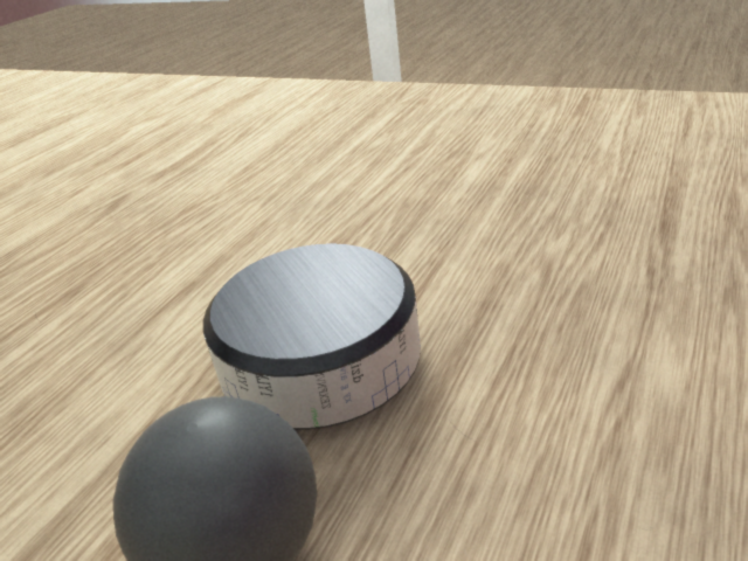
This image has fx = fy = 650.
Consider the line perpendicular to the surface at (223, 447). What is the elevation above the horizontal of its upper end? about 67 deg
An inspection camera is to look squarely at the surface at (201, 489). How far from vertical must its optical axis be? about 37 deg
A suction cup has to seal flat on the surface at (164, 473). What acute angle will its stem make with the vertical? about 25 deg
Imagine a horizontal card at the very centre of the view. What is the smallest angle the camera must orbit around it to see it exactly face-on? about 56 deg
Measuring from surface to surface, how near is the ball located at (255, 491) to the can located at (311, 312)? about 20 mm
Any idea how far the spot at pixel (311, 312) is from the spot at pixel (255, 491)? about 91 mm
